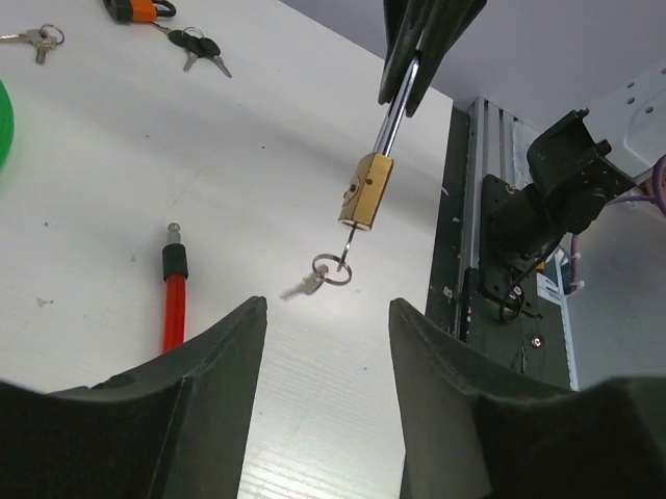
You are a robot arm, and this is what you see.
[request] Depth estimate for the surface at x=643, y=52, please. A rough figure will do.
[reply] Roughly 0.58 metres.
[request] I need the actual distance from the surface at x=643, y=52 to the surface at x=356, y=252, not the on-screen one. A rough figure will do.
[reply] Roughly 0.55 metres.
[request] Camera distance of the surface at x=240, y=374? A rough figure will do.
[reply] Roughly 0.11 metres.
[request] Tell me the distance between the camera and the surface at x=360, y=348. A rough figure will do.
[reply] Roughly 0.33 metres.
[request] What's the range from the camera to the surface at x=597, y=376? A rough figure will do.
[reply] Roughly 0.41 metres.
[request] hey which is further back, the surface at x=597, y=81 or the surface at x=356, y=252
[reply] The surface at x=597, y=81.
